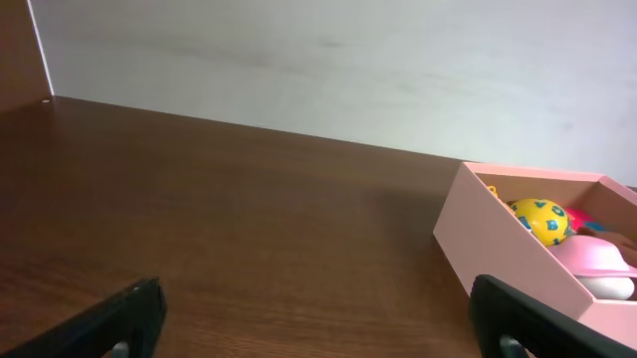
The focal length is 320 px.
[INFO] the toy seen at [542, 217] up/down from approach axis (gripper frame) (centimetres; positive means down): 12
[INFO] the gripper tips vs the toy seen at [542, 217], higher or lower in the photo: lower
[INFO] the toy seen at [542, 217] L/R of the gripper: right
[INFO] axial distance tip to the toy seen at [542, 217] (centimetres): 22
